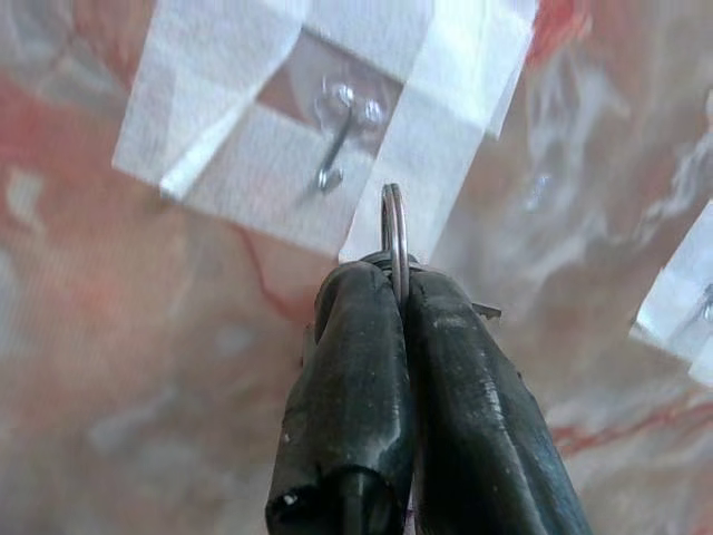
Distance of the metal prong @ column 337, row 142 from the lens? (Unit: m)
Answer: 0.13 metres
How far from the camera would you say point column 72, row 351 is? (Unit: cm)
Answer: 12 centimetres
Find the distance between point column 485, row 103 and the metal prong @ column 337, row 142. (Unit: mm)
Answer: 49 millimetres
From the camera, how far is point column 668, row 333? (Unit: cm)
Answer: 22 centimetres
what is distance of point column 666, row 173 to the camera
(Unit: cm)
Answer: 17 centimetres
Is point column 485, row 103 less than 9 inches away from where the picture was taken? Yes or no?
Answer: Yes
